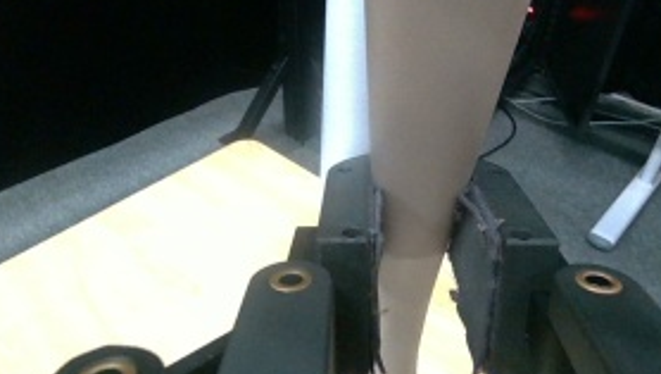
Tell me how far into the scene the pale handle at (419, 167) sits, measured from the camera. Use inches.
3.3
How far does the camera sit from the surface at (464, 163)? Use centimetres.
8.3
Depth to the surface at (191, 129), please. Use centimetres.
177.5
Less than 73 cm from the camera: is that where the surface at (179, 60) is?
No.
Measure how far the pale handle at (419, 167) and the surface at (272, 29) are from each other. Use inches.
70.8
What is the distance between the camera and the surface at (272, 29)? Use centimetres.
178.5
